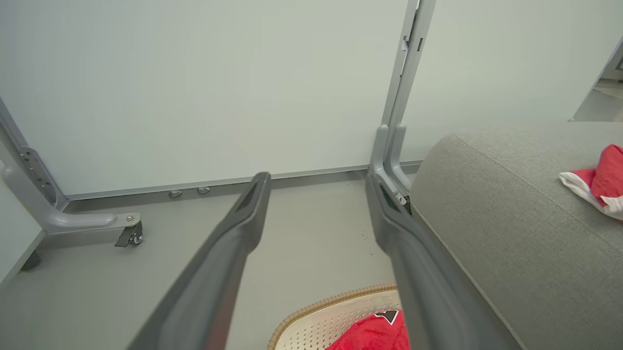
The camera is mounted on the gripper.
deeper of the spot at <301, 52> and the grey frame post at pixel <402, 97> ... grey frame post at pixel <402, 97>
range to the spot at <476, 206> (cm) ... 45.5
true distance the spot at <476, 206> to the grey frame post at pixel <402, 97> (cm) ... 41.8
